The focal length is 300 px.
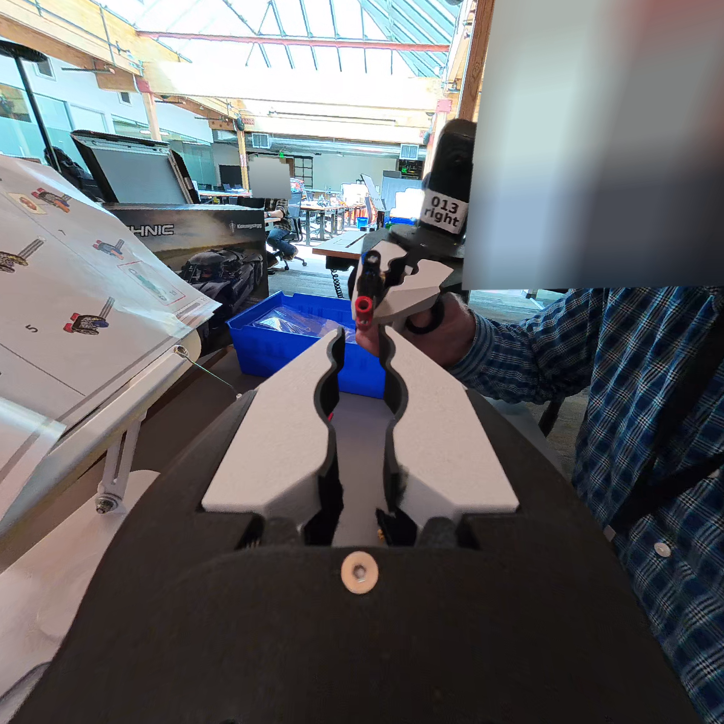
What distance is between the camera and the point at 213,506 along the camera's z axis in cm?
6.3

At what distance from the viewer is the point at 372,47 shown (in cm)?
448.9

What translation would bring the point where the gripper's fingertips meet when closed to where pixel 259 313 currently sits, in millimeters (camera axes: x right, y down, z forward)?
(-202, -81, 446)

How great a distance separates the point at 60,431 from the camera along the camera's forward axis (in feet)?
0.41

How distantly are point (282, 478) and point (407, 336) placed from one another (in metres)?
0.23

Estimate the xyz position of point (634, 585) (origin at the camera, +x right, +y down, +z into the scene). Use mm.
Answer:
(253, 207, 281)

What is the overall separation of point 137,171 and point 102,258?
21.69 inches

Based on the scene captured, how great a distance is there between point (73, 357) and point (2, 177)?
171 millimetres

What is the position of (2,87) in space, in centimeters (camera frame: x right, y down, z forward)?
(-487.1, -371.7, 411.5)

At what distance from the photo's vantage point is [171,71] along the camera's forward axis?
4.91 meters

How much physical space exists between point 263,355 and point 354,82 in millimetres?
6351

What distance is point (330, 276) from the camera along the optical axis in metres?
3.99

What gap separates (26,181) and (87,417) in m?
0.22

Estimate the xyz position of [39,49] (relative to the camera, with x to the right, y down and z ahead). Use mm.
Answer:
(-4601, -4445, 4327)

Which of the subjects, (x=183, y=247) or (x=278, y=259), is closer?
(x=183, y=247)

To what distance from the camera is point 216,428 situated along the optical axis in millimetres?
81

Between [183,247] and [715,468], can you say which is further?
[183,247]

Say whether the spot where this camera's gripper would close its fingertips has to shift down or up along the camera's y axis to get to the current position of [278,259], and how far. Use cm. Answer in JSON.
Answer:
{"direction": "up", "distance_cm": 149.1}

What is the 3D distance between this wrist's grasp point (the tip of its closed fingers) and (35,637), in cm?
31.8

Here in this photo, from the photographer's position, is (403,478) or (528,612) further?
(403,478)

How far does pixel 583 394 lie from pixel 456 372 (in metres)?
2.21

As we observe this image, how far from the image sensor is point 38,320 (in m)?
0.19

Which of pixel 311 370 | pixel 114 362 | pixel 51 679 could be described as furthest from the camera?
pixel 114 362

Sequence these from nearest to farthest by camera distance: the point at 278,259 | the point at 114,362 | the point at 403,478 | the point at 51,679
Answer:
the point at 51,679
the point at 403,478
the point at 114,362
the point at 278,259

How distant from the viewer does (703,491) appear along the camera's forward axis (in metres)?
0.23

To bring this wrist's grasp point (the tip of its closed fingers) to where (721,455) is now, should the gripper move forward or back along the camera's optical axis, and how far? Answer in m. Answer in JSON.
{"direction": "forward", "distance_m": 0.071}

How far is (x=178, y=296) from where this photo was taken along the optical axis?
0.31 metres
